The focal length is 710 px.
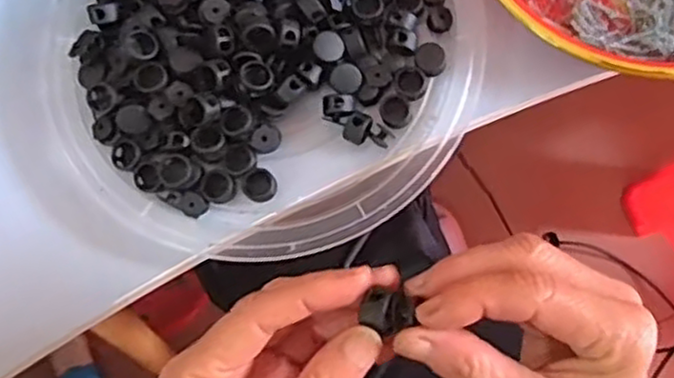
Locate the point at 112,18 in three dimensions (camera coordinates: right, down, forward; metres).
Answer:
(-0.118, -0.093, 0.397)

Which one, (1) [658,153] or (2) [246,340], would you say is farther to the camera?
(1) [658,153]

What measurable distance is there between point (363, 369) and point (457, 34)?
200 millimetres

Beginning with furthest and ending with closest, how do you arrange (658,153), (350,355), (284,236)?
(658,153) > (284,236) > (350,355)

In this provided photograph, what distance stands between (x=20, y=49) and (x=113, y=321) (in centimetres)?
42.8

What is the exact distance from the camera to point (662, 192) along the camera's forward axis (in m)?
0.93

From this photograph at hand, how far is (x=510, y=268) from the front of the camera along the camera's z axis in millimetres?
251

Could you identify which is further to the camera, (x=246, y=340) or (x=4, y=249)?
(x=4, y=249)

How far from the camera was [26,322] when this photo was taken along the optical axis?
0.39 metres

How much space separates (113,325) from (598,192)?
27.49 inches

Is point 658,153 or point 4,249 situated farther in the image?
point 658,153

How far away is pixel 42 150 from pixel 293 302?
0.696 ft

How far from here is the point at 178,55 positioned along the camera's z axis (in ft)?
1.25

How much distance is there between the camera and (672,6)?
356 millimetres

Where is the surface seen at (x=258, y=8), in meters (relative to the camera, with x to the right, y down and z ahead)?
(-0.039, -0.097, 0.379)

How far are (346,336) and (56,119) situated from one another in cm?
22.5

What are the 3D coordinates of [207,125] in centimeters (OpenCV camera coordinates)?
(-6.4, -3.4, 37.6)

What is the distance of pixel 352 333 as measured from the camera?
0.851ft

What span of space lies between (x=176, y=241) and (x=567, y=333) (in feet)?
0.69

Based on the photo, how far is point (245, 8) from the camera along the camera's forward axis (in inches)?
14.93

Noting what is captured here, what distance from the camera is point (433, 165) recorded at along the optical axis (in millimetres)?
367

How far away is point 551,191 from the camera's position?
1074mm

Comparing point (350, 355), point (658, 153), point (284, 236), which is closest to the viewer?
point (350, 355)
